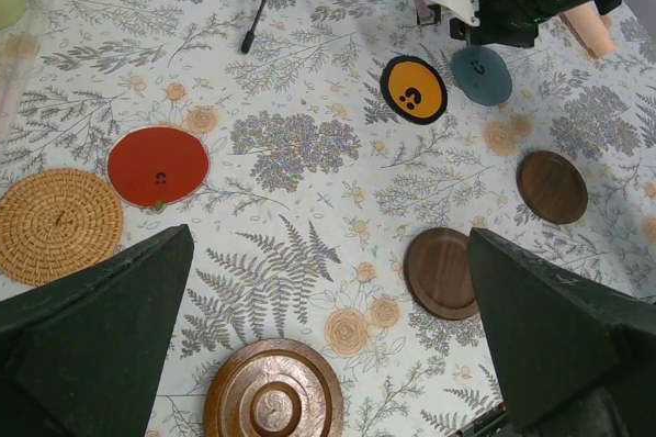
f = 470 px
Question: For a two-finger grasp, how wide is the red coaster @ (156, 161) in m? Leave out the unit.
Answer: 0.084

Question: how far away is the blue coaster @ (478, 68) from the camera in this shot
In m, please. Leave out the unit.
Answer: 0.584

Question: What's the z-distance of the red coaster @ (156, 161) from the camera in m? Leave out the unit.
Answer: 0.424

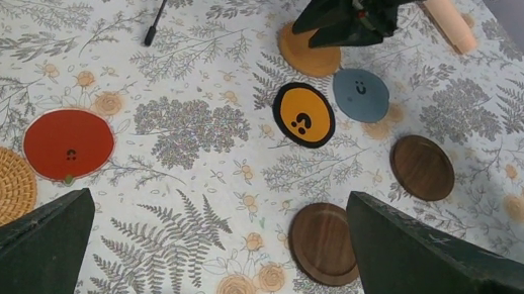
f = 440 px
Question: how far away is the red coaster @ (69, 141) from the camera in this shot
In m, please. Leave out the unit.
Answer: 0.436

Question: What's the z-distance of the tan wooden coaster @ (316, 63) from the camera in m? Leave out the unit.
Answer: 0.575

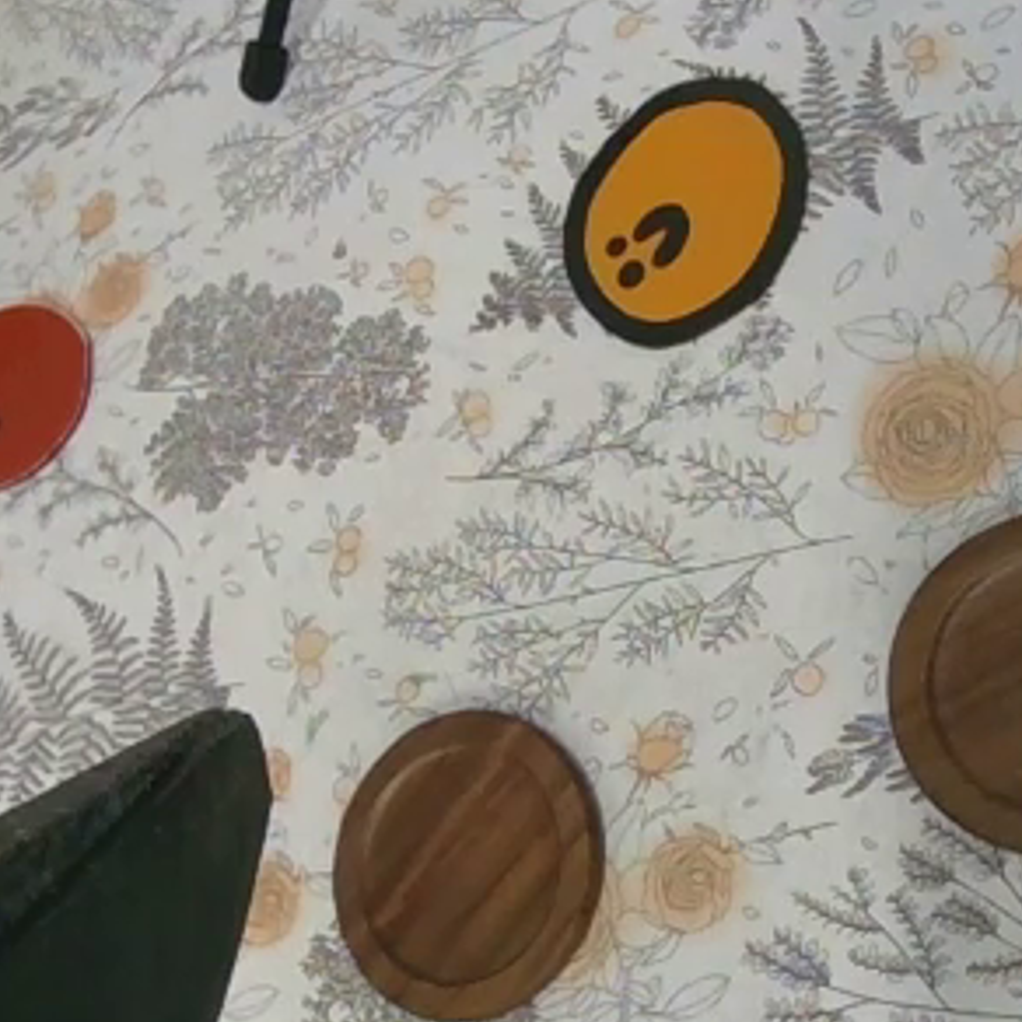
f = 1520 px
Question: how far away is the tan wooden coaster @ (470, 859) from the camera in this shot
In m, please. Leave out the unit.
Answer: 0.441

